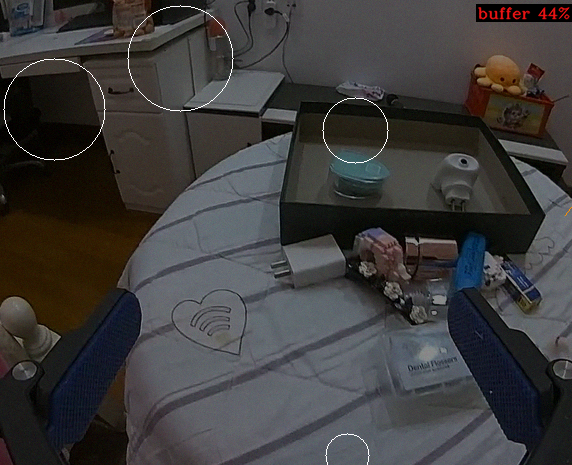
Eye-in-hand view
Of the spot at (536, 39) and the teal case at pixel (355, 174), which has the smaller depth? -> the teal case at pixel (355, 174)
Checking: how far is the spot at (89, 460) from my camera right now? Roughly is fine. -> 734 mm
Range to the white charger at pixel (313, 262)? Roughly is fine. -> 330 mm
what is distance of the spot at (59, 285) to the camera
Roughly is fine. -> 1182 mm
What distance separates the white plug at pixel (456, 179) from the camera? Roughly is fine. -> 392 mm
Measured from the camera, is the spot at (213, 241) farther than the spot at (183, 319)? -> yep
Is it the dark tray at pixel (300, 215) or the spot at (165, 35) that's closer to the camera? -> the dark tray at pixel (300, 215)
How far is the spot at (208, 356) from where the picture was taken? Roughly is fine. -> 279 mm
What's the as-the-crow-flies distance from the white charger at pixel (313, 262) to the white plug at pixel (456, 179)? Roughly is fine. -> 201 mm
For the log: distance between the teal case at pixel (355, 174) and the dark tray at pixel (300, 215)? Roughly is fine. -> 98 mm
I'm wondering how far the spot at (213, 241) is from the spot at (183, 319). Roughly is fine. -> 96 mm
